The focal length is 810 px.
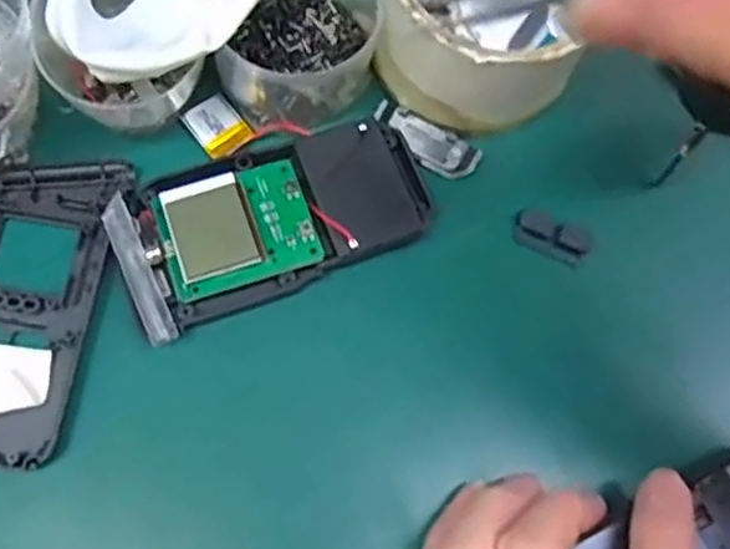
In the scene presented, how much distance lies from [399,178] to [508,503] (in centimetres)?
12.3

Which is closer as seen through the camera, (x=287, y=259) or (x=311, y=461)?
(x=287, y=259)

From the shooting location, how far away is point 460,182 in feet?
1.068

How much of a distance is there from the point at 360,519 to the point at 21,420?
0.139 m

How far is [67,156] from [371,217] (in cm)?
12.1

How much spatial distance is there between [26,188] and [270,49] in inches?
4.39

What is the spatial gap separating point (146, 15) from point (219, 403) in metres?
0.150

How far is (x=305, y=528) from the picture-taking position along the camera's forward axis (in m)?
0.321

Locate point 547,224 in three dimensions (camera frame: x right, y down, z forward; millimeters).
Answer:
(69, -19, 320)

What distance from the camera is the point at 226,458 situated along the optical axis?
314 mm

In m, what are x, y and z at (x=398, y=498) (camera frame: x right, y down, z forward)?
(0.012, 0.091, 0.336)

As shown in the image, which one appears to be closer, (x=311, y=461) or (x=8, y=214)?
(x=8, y=214)

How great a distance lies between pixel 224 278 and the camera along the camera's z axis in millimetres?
290

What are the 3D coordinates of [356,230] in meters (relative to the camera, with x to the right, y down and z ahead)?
(-0.004, -0.016, 0.299)

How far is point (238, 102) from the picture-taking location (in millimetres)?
318

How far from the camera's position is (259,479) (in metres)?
0.318

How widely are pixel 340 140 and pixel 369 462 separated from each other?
0.433ft

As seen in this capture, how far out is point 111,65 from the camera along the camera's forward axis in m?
0.274

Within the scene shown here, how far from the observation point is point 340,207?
0.301 meters

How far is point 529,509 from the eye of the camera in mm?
254
